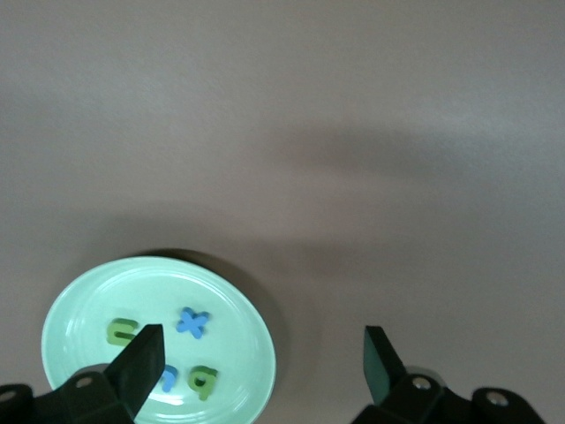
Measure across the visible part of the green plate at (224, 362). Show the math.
Real size ≈ 19.2 cm
Opposite edges: (42, 340), (271, 340)
Size in the image = 271 − 42 = 229 px
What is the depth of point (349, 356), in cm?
32.6
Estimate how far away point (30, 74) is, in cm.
25.7
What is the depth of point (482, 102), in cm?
26.9
